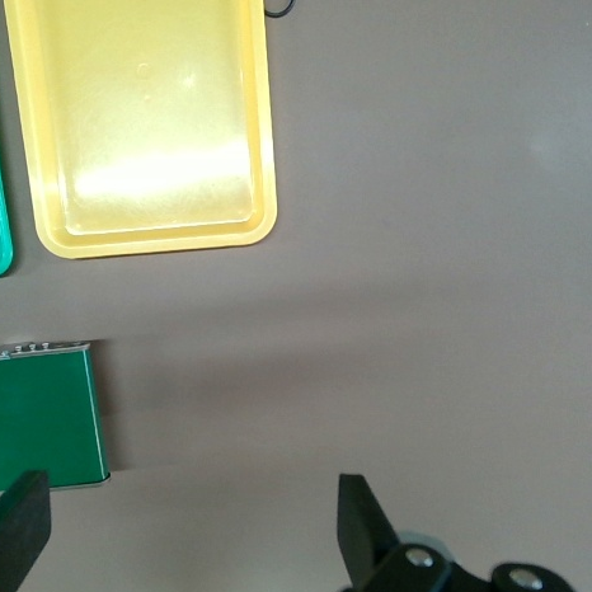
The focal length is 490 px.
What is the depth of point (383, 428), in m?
0.608
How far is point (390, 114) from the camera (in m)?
0.549
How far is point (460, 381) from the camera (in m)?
0.601
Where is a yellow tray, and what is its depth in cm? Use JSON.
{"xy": [144, 94], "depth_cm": 53.9}
